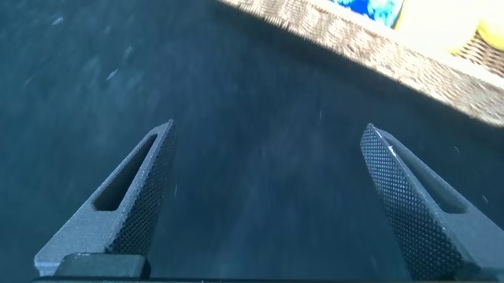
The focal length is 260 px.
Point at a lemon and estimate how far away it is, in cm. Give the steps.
Position in the image: (438, 23)
Endpoints: (395, 26), (477, 26)
Size in pixels = 477 − 395 = 82 px
Actual size ≈ 7.9 cm
Depth = focal length × actual size / size in pixels = 260 × 7.9 / 82 = 25.0 cm
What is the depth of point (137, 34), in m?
0.31
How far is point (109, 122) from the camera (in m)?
0.30
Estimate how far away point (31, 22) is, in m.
0.31
